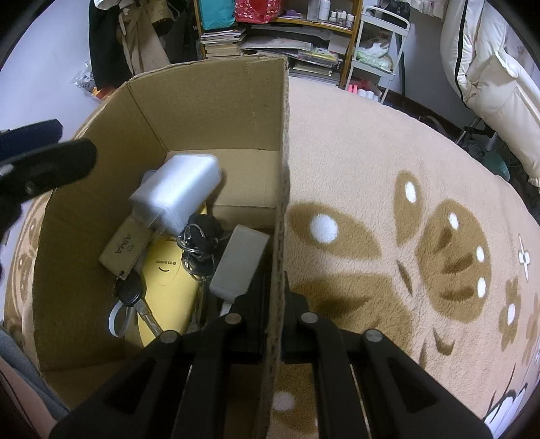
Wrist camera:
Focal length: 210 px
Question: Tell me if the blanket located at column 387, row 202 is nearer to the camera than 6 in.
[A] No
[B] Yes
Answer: [A]

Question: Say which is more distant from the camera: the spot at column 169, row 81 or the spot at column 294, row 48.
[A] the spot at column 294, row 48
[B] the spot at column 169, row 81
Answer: [A]

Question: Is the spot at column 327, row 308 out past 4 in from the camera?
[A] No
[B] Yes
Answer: [B]

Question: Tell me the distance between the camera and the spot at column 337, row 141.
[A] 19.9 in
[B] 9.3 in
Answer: [B]

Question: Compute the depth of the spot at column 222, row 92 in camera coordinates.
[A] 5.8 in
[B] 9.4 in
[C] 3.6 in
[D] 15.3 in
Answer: [A]

